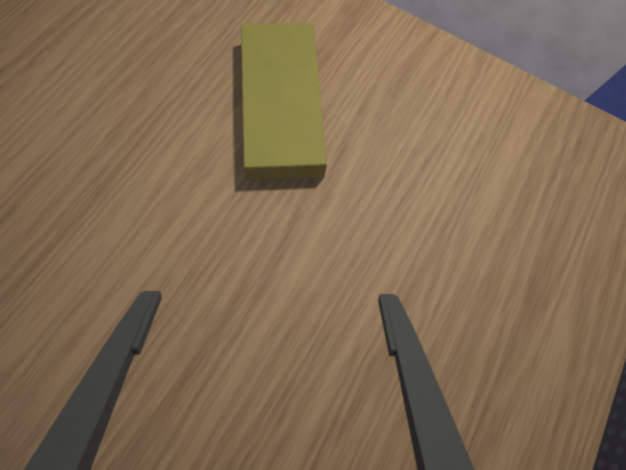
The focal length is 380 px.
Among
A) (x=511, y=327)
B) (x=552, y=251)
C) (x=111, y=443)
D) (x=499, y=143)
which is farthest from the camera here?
(x=499, y=143)

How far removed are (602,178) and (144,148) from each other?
40.8 centimetres

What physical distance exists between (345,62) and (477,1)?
0.483 metres

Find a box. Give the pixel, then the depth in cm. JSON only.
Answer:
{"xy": [281, 103], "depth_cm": 31.9}

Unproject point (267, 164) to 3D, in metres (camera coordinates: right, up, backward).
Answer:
(-0.036, 0.056, -0.301)

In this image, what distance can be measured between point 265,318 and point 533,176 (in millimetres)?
266

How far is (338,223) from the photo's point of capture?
1.032 feet

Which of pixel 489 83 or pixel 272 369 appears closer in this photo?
pixel 272 369

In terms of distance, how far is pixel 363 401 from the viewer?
27.4cm

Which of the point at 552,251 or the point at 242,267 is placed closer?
the point at 242,267

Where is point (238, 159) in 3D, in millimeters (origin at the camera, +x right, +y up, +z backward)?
(-65, 65, -327)

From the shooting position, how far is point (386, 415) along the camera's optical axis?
0.891 feet

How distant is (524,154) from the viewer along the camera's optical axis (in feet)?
1.138

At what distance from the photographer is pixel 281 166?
303mm

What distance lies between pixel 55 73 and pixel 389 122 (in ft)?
1.005

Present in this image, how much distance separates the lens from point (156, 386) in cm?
26.8

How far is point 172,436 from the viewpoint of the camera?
0.259 meters

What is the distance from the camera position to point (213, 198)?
31.5cm
